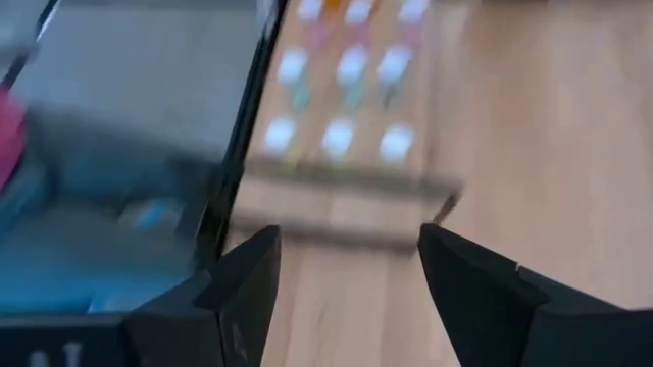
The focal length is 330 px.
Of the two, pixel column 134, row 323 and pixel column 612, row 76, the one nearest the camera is pixel column 134, row 323.
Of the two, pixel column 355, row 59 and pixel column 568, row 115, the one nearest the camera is pixel column 355, row 59.
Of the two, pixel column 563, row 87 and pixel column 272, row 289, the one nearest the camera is pixel column 272, row 289.
